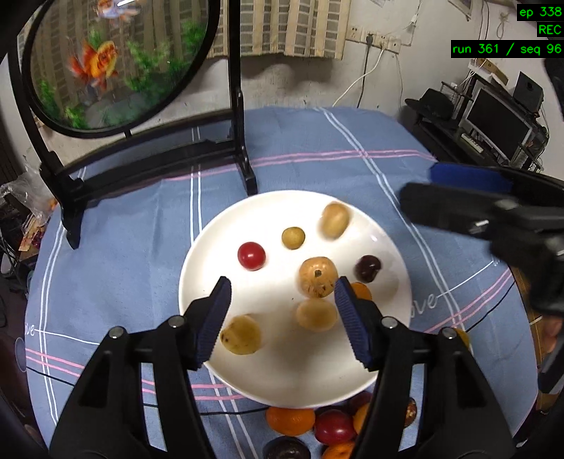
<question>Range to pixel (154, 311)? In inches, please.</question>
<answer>8.2</answer>
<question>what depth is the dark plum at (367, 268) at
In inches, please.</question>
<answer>9.2</answer>
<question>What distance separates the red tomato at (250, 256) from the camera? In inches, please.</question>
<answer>9.1</answer>
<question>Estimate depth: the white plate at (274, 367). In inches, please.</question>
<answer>7.1</answer>
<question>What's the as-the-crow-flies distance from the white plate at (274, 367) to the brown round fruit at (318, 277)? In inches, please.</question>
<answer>4.1</answer>
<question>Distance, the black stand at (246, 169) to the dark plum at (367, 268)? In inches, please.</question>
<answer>8.7</answer>
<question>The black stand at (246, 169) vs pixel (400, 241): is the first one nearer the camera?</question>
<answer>No</answer>
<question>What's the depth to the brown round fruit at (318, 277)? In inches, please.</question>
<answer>8.5</answer>
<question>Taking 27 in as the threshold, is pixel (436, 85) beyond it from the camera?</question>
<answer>Yes</answer>
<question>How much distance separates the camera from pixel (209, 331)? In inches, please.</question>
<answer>3.1</answer>
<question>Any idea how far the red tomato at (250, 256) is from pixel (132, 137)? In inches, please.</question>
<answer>9.7</answer>
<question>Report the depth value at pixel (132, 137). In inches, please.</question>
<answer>9.6</answer>
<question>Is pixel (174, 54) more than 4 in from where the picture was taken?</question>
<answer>Yes</answer>
